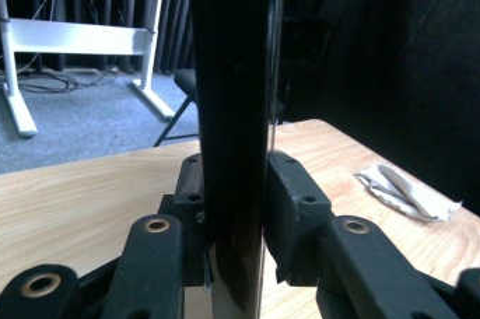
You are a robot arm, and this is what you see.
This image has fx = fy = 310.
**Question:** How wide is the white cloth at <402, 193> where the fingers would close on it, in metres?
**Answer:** About 0.046m across.

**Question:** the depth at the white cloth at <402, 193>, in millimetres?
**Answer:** The white cloth at <402, 193> sits about 484mm away.

